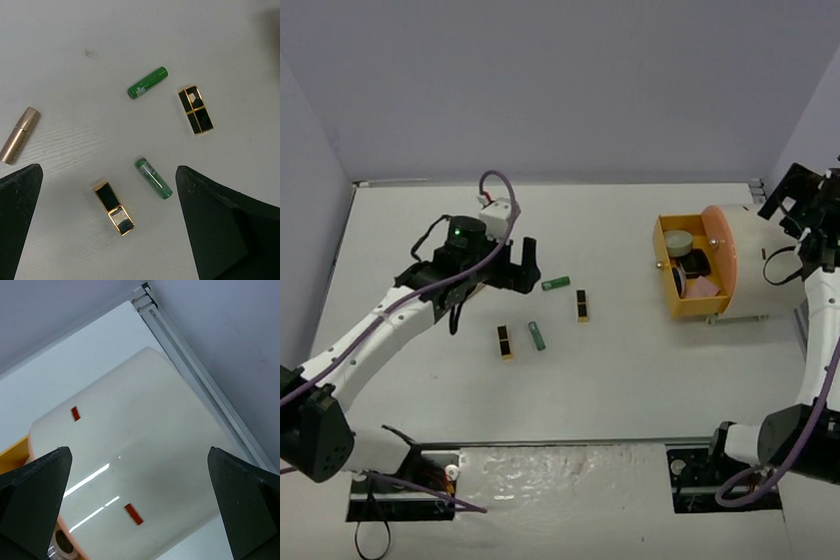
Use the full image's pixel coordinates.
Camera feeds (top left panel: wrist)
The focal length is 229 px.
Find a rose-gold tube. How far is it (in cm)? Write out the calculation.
Pixel: (18, 135)
Edge pixels: (4, 162), (34, 108)
Size in pixels = sqrt((34 - 4)^2 + (162 - 108)^2) = 62 px
True size: about 7.9 cm
Depth = focal length * true size / size in pixels = 229 * 7.9 / 62 = 29.2 cm
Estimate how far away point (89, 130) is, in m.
0.33
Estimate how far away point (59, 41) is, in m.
0.33
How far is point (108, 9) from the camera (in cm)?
35.5
